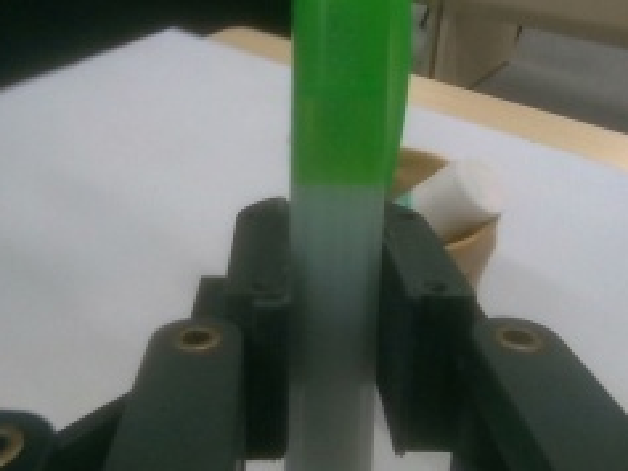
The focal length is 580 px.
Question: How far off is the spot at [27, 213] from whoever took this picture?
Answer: Approx. 34.4 centimeters

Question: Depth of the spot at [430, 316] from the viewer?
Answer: Approx. 7.3 centimeters

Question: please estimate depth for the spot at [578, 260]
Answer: Approx. 32.3 centimeters

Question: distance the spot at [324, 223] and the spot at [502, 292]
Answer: Approx. 25.0 centimeters

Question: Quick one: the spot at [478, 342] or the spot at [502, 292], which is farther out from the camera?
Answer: The spot at [502, 292]

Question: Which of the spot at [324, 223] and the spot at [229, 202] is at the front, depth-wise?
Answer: The spot at [324, 223]

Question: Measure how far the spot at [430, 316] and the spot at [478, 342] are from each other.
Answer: Approx. 0.6 centimeters

